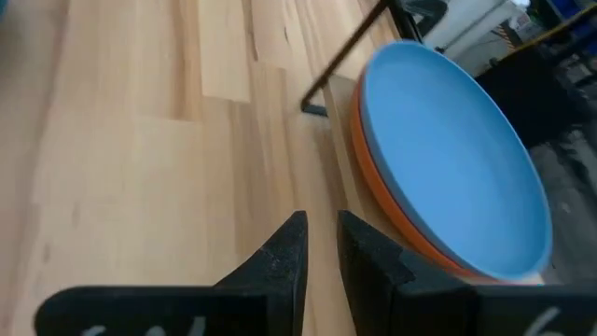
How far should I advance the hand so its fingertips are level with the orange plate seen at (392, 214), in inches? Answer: Still 2.6 inches.
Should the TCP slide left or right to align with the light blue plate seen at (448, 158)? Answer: From what I can see, right.
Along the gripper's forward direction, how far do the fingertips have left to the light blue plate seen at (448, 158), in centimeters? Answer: Around 15.1 centimeters forward.
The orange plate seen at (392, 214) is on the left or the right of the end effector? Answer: My answer: right.
